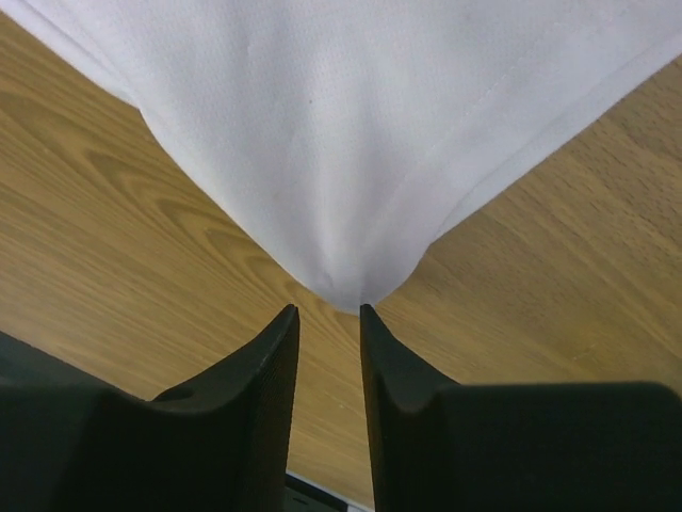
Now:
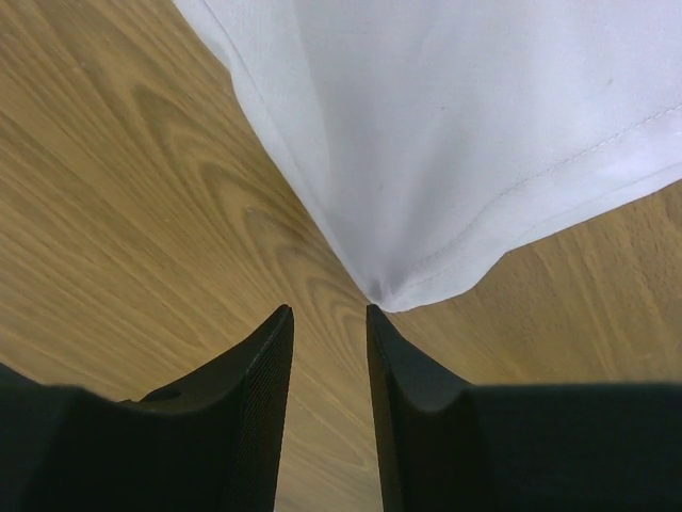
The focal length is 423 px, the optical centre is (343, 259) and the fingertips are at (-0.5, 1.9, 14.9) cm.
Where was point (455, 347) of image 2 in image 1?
[459, 332]
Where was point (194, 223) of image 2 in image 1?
[176, 251]
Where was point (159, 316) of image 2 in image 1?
[189, 333]
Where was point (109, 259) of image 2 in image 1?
[134, 291]
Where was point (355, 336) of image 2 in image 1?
[354, 333]
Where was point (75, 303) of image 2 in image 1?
[129, 330]
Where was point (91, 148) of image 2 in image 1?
[82, 207]
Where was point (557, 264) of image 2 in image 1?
[525, 226]
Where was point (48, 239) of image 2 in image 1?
[90, 282]
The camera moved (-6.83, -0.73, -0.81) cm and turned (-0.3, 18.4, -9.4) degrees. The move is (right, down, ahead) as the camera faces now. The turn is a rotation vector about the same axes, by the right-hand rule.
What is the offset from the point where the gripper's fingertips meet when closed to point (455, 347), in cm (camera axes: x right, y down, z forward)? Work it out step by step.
In image 1: (459, 332)
Lens distortion: small
With the camera's turn undone = (459, 332) rotated by (0.3, -18.4, 9.4) degrees = (308, 334)
Parallax in x = 308 - 455 = -147 px
Pixels from centre = 308 - 343 = -35 px
Depth = (focal length × move right - pixels from centre × move ahead) / parallax = (423 × (-6.83) - (-35) × (-0.81)) / (-147) = (-2889.09 - 28.35) / (-147) = -2917.44 / (-147) = 19.8 cm
Right of the camera = (x - centre x) × depth / focal length = (455 - 343) × 19.8 / 423 = 5.2 cm
Down from the camera = (y - centre y) × depth / focal length = (347 - 259) × 19.8 / 423 = 4.1 cm
Offset = (right, down, depth) - fingertips = (5.2, 4.1, 19.8) - (-0.5, 1.9, 14.9) = (5.7, 2.2, 4.9) cm
If I closed now, would that point be between the fingertips? no
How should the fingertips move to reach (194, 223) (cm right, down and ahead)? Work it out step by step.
In image 1: (176, 251)
Lens distortion: small
With the camera's turn undone = (176, 251) rotated by (0.3, -18.4, 9.4) degrees = (-6, 201)
Parallax in x = -6 - 194 = -200 px
Pixels from centre = -6 - 343 = -349 px
Depth = (focal length × move right - pixels from centre × move ahead) / parallax = (423 × (-6.83) - (-349) × (-0.81)) / (-200) = (-2889.09 - 282.69) / (-200) = -3171.78 / (-200) = 15.9 cm
Right of the camera = (x - centre x) × depth / focal length = (194 - 343) × 15.9 / 423 = -5.6 cm
Down from the camera = (y - centre y) × depth / focal length = (223 - 259) × 15.9 / 423 = -1.4 cm
Offset = (right, down, depth) - fingertips = (-5.6, -1.4, 15.9) - (-0.5, 1.9, 14.9) = (-5.1, -3.3, 1.0) cm
If I closed now, would that point be between the fingertips? no
